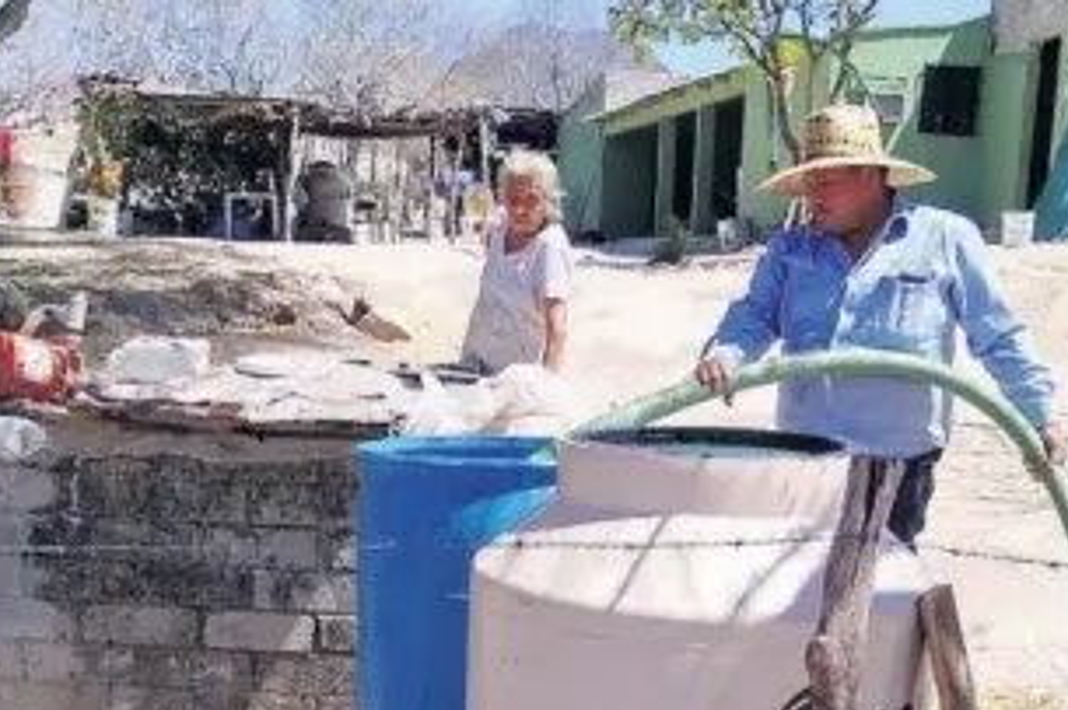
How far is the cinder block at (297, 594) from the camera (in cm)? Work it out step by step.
Opposite edges: (251, 592), (356, 592)
Physical size ≈ 28.2 cm
Apparent size = 356 − 251 = 105 px
Focal length ≈ 1840 px
Distance from the camera = focal length × physical size / apparent size = 1840 × 28.2 / 105 = 494.2 cm
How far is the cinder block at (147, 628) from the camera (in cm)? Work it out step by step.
Opposite edges: (80, 623), (199, 627)
Physical size ≈ 32.3 cm
Apparent size = √((199 − 80)² + (627 − 623)²) = 119 px
Distance from the camera = focal length × physical size / apparent size = 1840 × 32.3 / 119 = 499.4 cm
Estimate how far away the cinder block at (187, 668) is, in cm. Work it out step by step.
Opposite edges: (103, 665), (251, 665)
Physical size ≈ 40.3 cm
Apparent size = 251 − 103 = 148 px
Distance from the camera = focal length × physical size / apparent size = 1840 × 40.3 / 148 = 501.0 cm
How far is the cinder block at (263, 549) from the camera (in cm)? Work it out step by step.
Opposite edges: (206, 542), (318, 548)
Physical size ≈ 30.0 cm
Apparent size = √((318 − 206)² + (548 − 542)²) = 112 px
Distance from the camera = focal length × physical size / apparent size = 1840 × 30.0 / 112 = 492.9 cm
